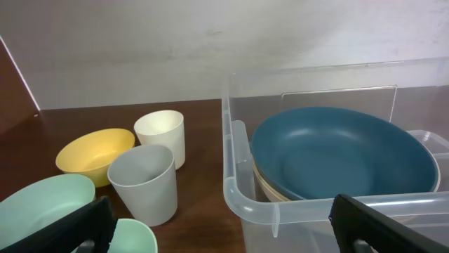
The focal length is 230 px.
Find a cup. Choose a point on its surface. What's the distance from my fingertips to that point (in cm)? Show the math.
Where the fingertips would meet: at (223, 207), depth ≈ 9.5 cm
Cup: at (159, 126), depth ≈ 37.8 cm
Ahead = object depth − fingertip depth = 37.8 − 9.5 = 28.3 cm
Right of the fingertips ≈ -10.8 cm
Down from the fingertips ≈ -3.4 cm
Distance = √(ahead² + right² + down²) = √(28.3² + (-10.8)² + (-3.4)²) = 30.5 cm
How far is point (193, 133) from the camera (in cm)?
48.0
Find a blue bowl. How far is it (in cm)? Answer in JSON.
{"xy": [331, 151], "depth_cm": 34.6}
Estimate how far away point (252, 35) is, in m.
0.55
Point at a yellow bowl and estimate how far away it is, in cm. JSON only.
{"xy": [85, 158], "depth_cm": 39.8}
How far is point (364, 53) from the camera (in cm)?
56.8
